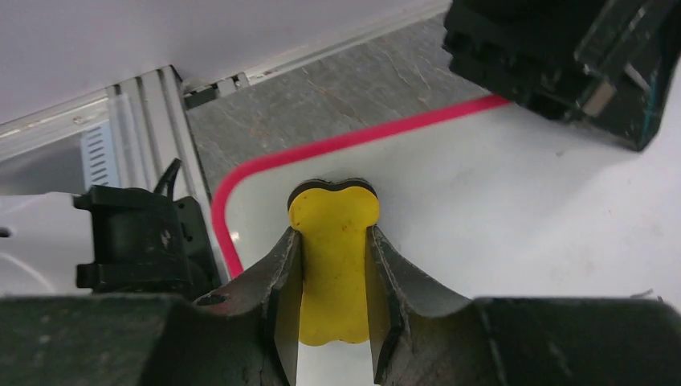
Q: distance from camera to point <357, 115>, in millimetres?
A: around 415 millimeters
Q: Tell me whether point <45, 51> is closer to the camera than point <199, 351>.
A: no
Q: camera to point <522, 263> distance pls
Use millimetres.
A: around 179 millimeters
Q: Give me the depth of point <646, 108>. Use millimetres.
A: around 155 millimeters
Q: Given 200 millimeters, is point <196, 47> nearer the camera than that?
A: no
Q: How far off is point <173, 222> from whoever took this picture, in millimetres?
A: around 244 millimeters
Q: How far apart are point <196, 47> and point <45, 51> in real space, point to point, in millimetres?
A: around 165 millimeters
